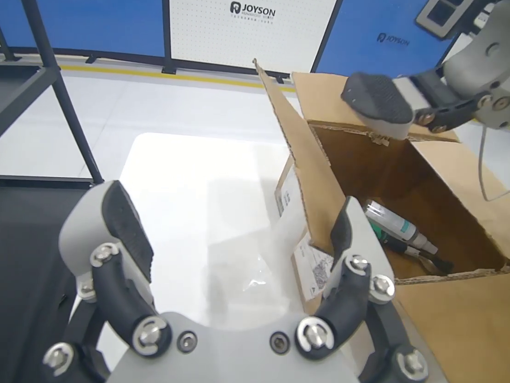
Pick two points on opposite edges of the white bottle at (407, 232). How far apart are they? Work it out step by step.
Physical size ≈ 14.2 cm
Opposite edges: (365, 207), (437, 250)
Size in the image = √((437 - 365)² + (250 - 207)²) = 84 px
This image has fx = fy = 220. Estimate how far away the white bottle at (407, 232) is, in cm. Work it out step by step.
Distance = focal length × physical size / size in the image = 220 × 14.2 / 84 = 37.2 cm
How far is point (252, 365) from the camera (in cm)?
5.4
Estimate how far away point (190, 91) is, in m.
2.006
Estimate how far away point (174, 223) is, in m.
0.358
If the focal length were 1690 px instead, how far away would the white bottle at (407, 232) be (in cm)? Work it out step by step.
Distance = focal length × physical size / size in the image = 1690 × 14.2 / 84 = 285.7 cm
